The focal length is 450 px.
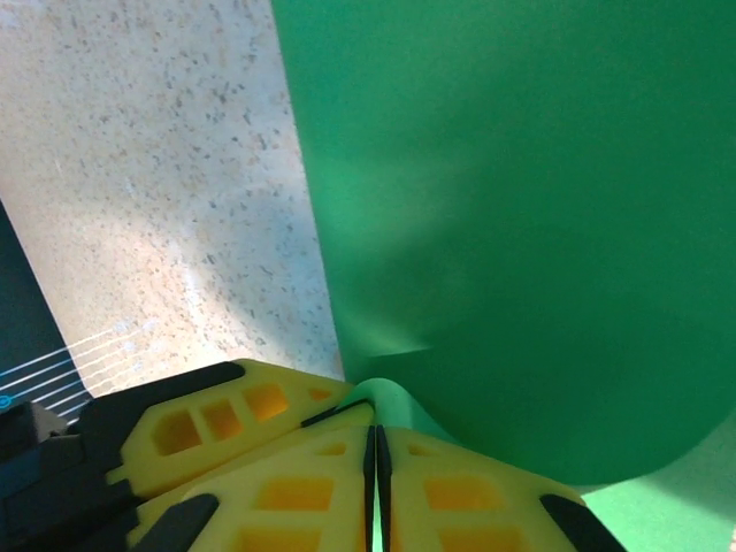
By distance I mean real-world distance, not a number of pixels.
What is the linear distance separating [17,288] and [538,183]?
73.7 cm

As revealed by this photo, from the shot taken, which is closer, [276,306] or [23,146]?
[276,306]

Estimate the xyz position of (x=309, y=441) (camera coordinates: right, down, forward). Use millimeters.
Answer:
(-11, 29, 81)

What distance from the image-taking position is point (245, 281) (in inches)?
6.48

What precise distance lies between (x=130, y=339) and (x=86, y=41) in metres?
0.209

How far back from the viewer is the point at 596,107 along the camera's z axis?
6.5cm

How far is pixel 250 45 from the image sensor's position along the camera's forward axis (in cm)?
11.5

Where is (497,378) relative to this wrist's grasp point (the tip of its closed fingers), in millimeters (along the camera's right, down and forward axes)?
(26, -13, 5)

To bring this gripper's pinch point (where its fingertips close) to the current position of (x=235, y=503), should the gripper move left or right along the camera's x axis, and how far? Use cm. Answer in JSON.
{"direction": "left", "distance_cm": 2.0}

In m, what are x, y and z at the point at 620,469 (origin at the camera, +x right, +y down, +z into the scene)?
(0.048, 0.036, 0.085)

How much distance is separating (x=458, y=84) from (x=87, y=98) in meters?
0.203

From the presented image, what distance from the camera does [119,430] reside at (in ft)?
0.336

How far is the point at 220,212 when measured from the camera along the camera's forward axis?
0.159 m

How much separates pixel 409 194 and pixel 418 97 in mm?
20

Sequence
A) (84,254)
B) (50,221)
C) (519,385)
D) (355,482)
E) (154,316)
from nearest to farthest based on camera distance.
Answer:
(355,482)
(519,385)
(154,316)
(84,254)
(50,221)

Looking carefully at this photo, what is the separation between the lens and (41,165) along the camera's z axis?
32.4 cm

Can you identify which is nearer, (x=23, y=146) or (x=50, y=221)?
(x=23, y=146)

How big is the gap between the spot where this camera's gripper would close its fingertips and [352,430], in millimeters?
11

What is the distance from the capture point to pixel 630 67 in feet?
0.200

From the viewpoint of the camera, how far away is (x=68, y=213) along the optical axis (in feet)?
1.052

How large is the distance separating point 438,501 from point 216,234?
12.9cm

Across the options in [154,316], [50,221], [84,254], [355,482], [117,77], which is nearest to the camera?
[355,482]

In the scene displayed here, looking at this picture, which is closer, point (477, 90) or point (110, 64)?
point (477, 90)

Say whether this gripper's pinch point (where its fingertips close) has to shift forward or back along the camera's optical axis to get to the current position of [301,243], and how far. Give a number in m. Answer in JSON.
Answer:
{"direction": "forward", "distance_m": 0.037}

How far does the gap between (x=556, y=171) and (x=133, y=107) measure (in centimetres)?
17.0

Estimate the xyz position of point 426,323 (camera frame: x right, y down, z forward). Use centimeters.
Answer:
(1.3, 1.0, 10.6)

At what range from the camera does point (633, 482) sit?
0.275 ft
